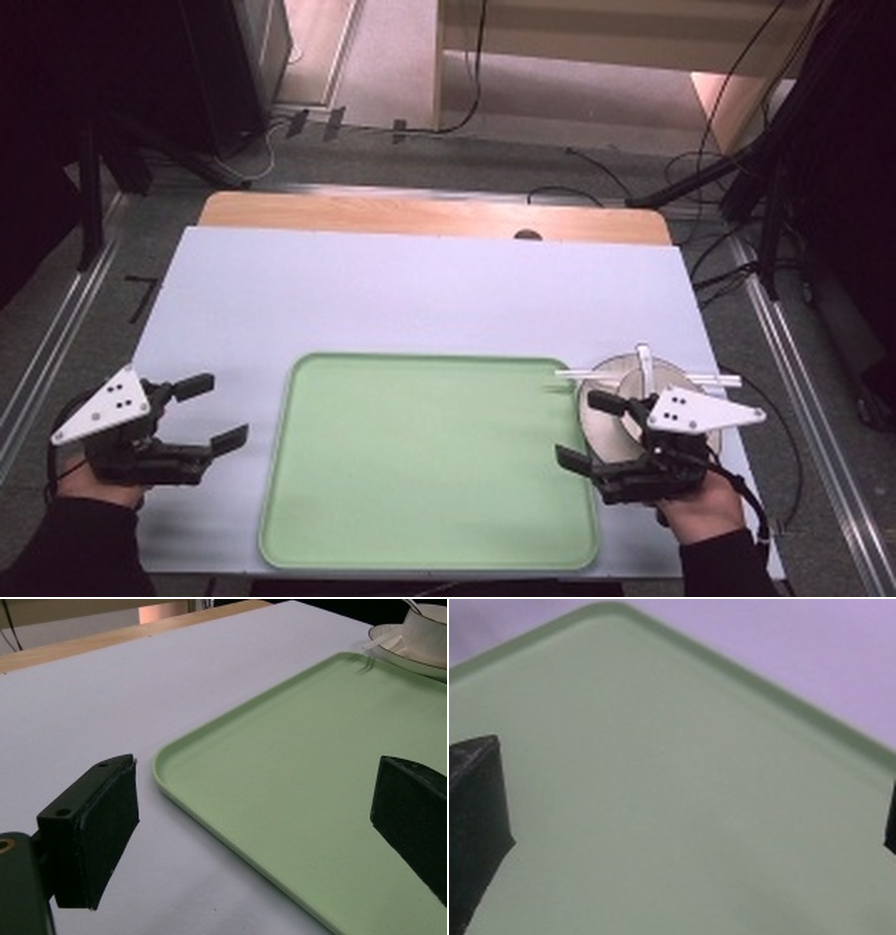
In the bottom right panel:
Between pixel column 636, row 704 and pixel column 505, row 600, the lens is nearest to pixel column 636, row 704.
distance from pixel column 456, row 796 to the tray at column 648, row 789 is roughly 19.1 cm
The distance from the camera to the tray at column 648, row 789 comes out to 27.0 cm.
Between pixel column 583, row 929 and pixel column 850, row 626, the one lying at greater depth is pixel column 850, row 626.
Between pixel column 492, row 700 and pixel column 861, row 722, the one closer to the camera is pixel column 861, row 722.
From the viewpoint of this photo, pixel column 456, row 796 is 8.0 cm away.
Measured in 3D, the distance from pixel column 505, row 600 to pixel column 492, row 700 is 18.2 cm.
